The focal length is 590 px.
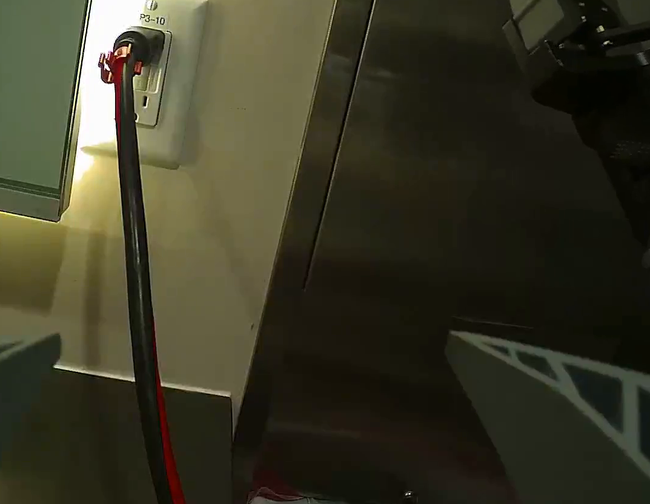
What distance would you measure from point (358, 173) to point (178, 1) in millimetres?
180

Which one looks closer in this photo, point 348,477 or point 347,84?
point 347,84

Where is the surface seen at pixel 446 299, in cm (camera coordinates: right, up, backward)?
(10.0, -4.0, -49.2)

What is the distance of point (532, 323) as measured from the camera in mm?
514

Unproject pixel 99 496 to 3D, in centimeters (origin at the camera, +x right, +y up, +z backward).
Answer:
(-14.2, -16.1, -37.1)

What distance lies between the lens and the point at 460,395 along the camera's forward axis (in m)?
0.533

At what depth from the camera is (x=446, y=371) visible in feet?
1.724

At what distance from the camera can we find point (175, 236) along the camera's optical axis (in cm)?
43.9

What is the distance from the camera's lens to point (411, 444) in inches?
21.65

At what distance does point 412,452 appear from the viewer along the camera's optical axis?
1.823 feet

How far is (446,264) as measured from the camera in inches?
18.89

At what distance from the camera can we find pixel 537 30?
27.9cm

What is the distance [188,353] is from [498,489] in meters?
0.399

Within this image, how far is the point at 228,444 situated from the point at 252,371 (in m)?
0.064

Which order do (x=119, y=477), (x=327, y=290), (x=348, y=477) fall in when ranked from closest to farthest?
(x=119, y=477) → (x=327, y=290) → (x=348, y=477)

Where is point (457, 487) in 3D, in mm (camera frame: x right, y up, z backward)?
(144, -253, -651)

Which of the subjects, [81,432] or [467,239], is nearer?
[81,432]

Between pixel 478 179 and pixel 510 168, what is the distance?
27mm

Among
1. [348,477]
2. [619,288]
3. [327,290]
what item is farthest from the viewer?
[348,477]

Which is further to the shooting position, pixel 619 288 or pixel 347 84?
pixel 619 288

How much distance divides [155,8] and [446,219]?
0.877 feet

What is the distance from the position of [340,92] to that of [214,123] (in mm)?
93

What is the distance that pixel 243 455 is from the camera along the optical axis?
1.693 ft
